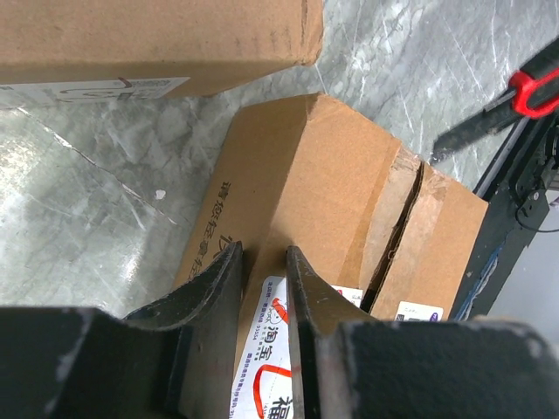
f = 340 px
Question: Out of reach or not: with a 3 inches straight-line reach from the fingertips, is the red-and-black utility knife near (530, 96) out of reach?
(A) Yes
(B) No
Answer: (A) Yes

Question: I'm trying to figure out the layout here. Is the red-and-black utility knife near (530, 96) on the left or the right of the box near (74, 51) in the photo?
(A) left
(B) right
Answer: (B) right

Question: With respect to the red-and-black utility knife near (530, 96), where is the box near (74, 51) in depth from the camera: closer or farther?
(A) farther
(B) closer
Answer: (B) closer

